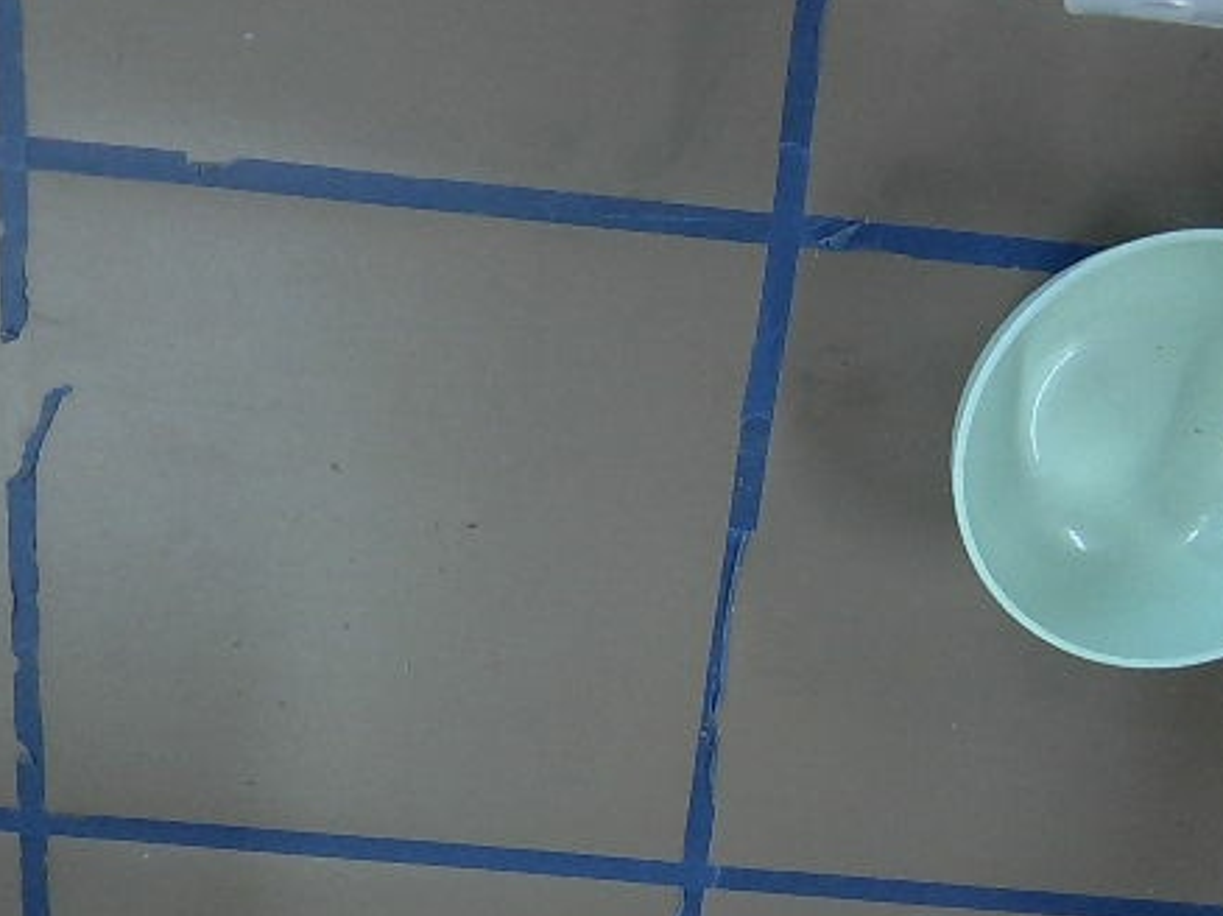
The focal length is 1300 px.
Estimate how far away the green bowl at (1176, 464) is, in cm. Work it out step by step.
True size ≈ 13.3 cm
Edges: (1178, 233), (1178, 666)
Size in pixels = 666 - 233 = 433 px
Depth = focal length · true size / size in pixels = 1300 · 13.3 / 433 = 39.9 cm
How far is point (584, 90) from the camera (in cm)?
40.7
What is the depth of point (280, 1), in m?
0.40
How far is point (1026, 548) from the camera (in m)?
0.42
